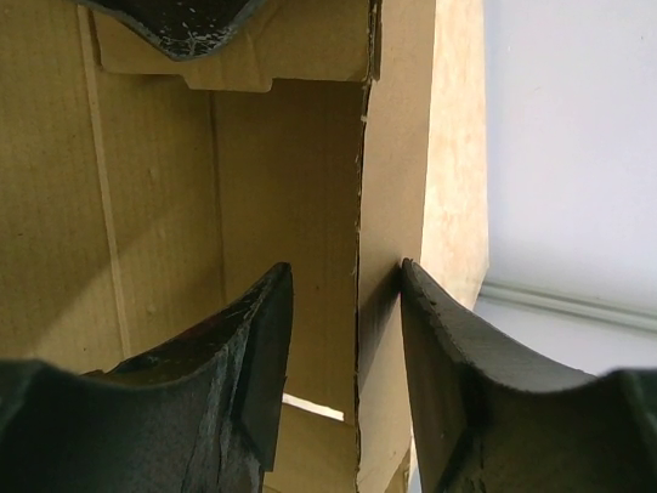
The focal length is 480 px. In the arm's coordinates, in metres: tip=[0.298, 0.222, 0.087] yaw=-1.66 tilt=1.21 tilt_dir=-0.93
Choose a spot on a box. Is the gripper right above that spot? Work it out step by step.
Box: at (145, 182)
Going straight down, the gripper lands at: (173, 239)
Gap right in the picture ~ -0.011 m
Gap up in the picture ~ 0.023 m
Picture right, in the arm's axes = (cos(yaw), sin(yaw)) = (cos(-1.66), sin(-1.66)) = (-0.089, -0.996)
Picture up, in the arm's axes = (-sin(yaw), cos(yaw)) = (0.996, -0.089)
Move = gap right * picture right + gap up * picture up = -0.011 * (-0.089, -0.996) + 0.023 * (0.996, -0.089) = (0.024, 0.009) m
Target = tip + move = (0.298, 0.222) + (0.024, 0.009) = (0.322, 0.231) m
Distance to move = sqrt(0.024**2 + 0.009**2) = 0.026 m
Lined up (within 0.02 m)? 0.026 >= 0.02, so no
